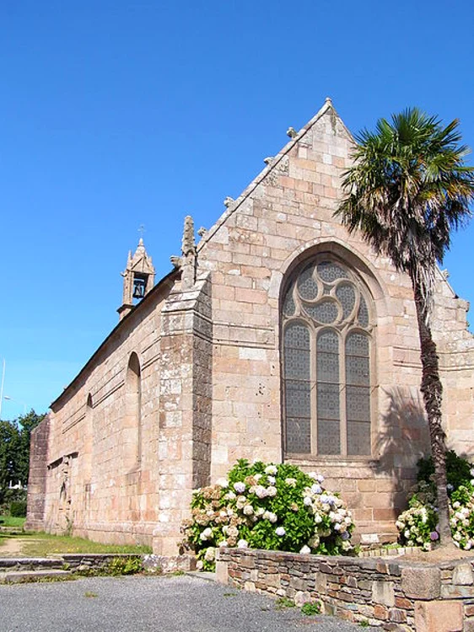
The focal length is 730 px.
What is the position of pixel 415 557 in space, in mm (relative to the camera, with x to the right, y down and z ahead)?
(2904, 3934, 11906)

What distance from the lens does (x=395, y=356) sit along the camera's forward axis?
54.7 feet

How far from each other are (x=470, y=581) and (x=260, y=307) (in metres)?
8.97

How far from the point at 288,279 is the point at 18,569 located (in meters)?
8.17

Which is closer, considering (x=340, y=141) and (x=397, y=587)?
(x=397, y=587)

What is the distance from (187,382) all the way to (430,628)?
758cm

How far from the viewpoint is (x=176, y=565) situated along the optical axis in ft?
41.3

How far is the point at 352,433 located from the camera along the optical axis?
53.4ft

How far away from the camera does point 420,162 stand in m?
12.8

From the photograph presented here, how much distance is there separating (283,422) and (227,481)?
8.99 feet

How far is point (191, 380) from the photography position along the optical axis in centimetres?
1382

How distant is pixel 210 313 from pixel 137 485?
181 inches

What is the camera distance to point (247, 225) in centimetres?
1584

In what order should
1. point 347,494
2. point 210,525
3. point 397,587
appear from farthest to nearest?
1. point 347,494
2. point 210,525
3. point 397,587

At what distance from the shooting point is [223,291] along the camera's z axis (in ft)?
50.0

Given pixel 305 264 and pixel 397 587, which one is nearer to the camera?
pixel 397 587

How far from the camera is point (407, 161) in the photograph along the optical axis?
12.8 metres

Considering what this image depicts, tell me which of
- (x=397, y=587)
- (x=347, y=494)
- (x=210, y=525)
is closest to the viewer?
(x=397, y=587)

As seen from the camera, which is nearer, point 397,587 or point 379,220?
point 397,587

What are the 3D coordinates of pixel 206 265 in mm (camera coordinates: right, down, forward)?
(-640, -1061, 15203)

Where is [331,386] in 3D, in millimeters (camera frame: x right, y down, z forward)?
(2125, 1577, 16375)

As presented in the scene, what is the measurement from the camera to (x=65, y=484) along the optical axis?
27312mm

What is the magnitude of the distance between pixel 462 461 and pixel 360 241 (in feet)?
17.9
